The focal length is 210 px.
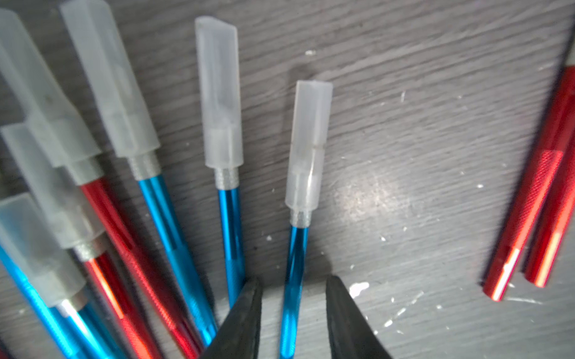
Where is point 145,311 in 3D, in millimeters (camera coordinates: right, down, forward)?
(-65, 57, 100)

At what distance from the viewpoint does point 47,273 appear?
80 mm

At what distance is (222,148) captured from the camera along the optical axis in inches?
2.69

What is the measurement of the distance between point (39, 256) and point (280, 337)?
0.104 m

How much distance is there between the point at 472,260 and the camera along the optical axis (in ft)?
0.325

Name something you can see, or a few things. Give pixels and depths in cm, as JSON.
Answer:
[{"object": "blue knife handle", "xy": [291, 315], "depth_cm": 9.6}]

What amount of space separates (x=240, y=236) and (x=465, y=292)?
0.370ft

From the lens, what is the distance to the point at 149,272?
8.7cm

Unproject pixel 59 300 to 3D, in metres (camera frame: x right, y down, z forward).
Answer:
(-0.087, 0.043, 0.083)

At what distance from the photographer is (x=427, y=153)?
0.081 meters

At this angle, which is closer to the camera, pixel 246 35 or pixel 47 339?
pixel 246 35

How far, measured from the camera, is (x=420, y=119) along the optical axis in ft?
0.252

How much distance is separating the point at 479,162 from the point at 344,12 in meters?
0.075

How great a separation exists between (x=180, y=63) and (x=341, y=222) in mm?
81

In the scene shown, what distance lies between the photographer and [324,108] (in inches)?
2.60

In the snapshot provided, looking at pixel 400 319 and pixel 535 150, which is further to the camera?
pixel 400 319

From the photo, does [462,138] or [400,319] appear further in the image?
[400,319]

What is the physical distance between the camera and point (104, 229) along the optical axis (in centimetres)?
8.1
